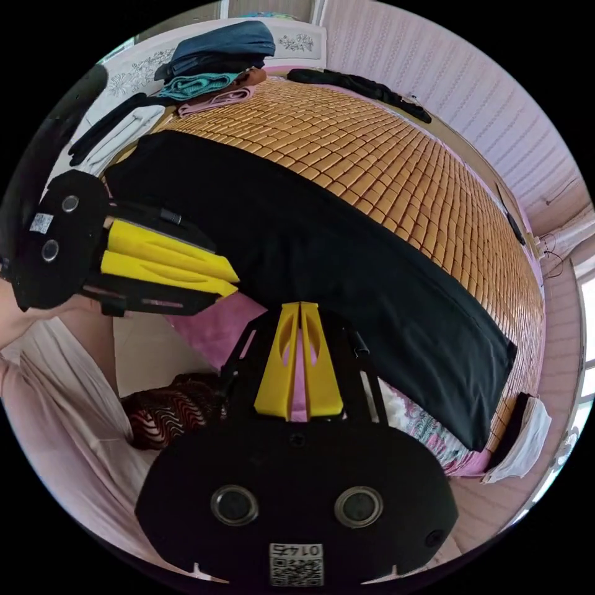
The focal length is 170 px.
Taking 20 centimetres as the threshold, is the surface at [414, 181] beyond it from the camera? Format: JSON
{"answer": true}
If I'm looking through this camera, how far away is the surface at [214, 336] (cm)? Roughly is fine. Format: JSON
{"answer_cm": 19}
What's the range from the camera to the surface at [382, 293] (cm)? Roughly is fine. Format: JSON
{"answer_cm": 20}
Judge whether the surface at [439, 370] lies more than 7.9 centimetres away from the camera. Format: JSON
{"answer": true}
